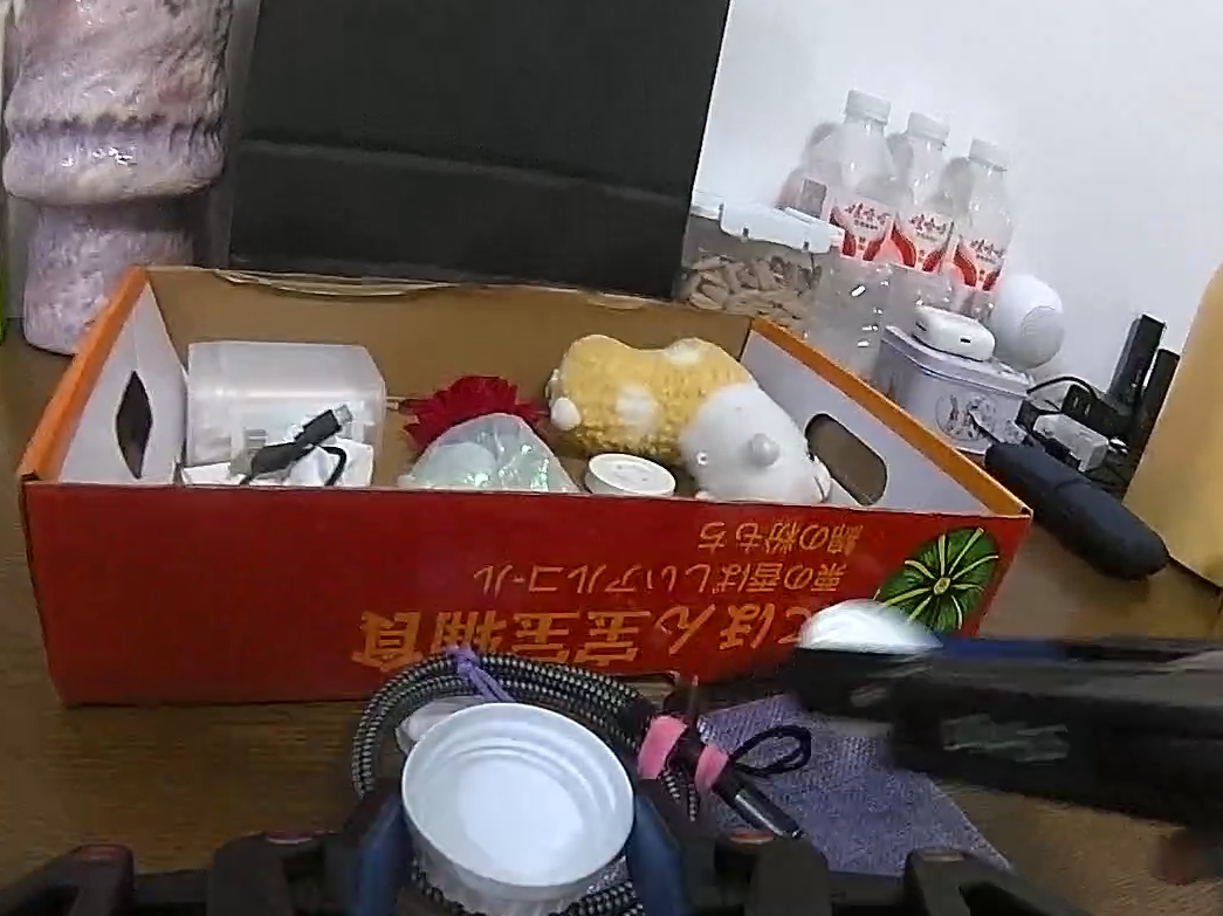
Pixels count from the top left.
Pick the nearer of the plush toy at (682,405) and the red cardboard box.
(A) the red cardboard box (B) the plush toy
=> A
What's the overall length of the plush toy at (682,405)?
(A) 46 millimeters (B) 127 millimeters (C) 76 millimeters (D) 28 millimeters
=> B
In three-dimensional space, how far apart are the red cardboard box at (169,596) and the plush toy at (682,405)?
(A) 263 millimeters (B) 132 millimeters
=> A
